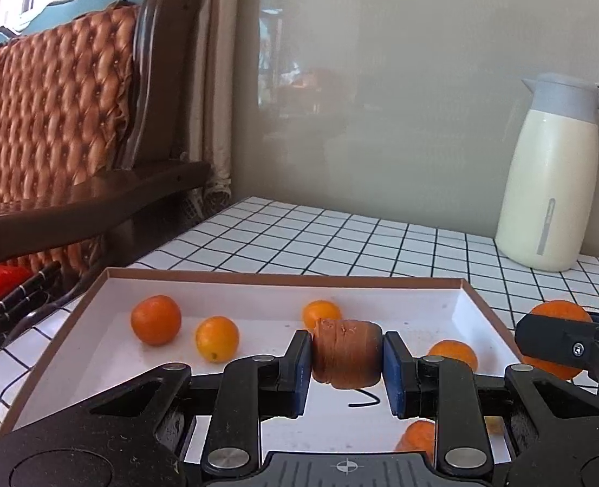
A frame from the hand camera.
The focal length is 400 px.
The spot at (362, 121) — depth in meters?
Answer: 0.647m
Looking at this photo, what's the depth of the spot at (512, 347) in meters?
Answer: 0.262m
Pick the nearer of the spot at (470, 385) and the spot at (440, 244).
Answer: the spot at (470, 385)
